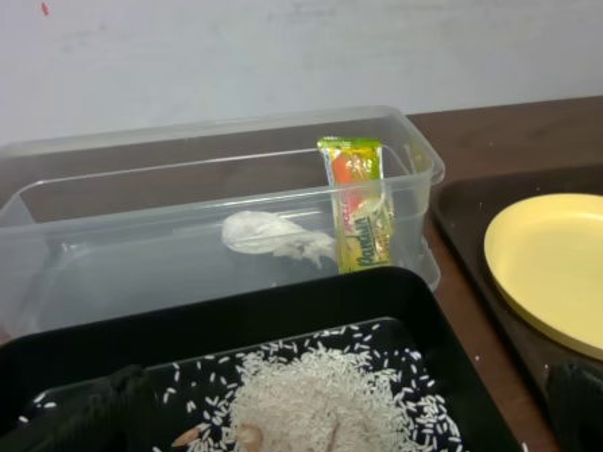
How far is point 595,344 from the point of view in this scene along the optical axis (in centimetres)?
24.7

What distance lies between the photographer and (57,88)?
0.545 metres

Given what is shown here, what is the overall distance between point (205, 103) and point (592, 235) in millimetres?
459

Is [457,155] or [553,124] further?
[553,124]

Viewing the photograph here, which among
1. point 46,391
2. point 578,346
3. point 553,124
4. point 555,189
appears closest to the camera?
point 578,346

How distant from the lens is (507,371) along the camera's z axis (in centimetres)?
25.9

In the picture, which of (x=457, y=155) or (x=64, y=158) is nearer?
(x=64, y=158)

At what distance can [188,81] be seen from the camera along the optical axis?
552 mm

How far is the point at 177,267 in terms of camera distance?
0.954 feet

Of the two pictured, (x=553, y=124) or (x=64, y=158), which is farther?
(x=553, y=124)

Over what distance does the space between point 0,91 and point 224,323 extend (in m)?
0.448

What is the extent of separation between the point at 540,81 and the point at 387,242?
1.516 feet

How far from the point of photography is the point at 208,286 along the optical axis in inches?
11.98

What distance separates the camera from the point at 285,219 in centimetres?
27.9

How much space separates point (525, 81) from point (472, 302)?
1.415 ft

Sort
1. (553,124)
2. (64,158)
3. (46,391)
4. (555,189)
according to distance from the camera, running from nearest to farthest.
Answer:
(46,391) < (64,158) < (555,189) < (553,124)

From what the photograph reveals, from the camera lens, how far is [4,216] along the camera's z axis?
0.328 meters

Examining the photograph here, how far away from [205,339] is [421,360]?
0.138 meters

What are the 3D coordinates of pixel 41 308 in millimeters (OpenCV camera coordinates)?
(-164, 52, 295)

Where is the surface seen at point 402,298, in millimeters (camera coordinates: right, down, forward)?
(69, 49, 290)

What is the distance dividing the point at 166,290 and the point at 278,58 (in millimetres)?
356

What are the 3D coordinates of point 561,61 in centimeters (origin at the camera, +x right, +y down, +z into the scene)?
(36.7, -23.3, 58.0)

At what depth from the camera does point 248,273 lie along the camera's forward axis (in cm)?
30.3
